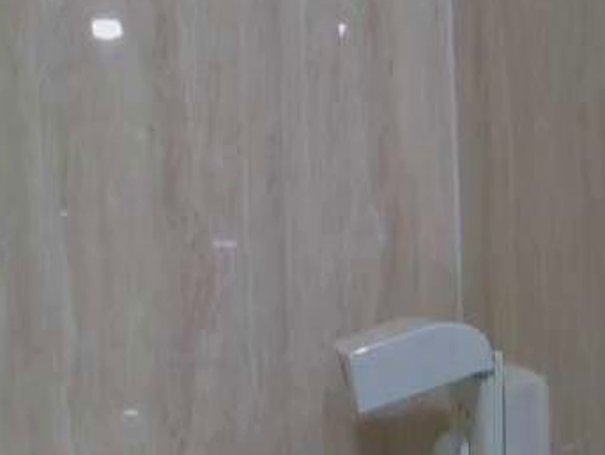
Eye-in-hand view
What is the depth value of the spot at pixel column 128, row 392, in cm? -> Around 52.6 centimetres.
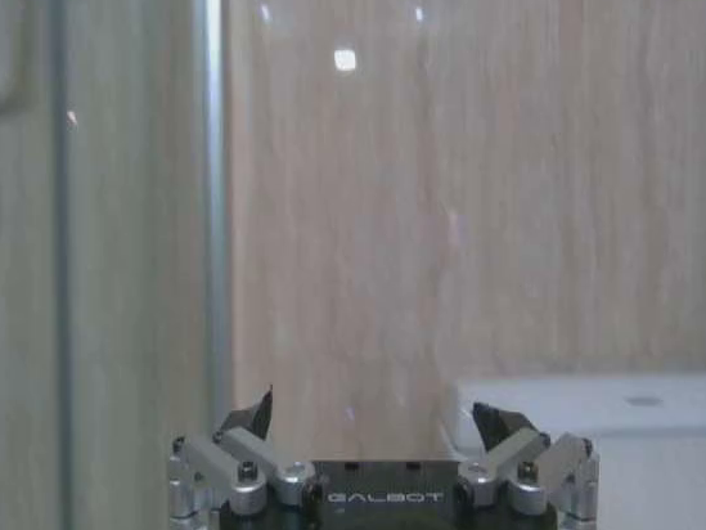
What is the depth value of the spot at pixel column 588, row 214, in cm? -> Around 73.6 centimetres.
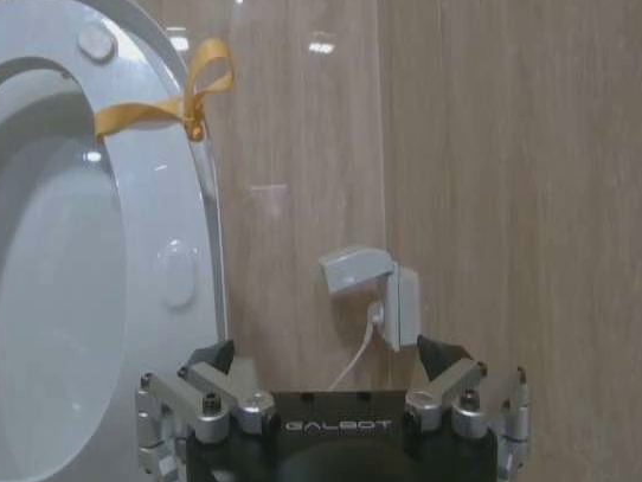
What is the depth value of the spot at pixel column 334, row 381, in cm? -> Around 71.8 centimetres.
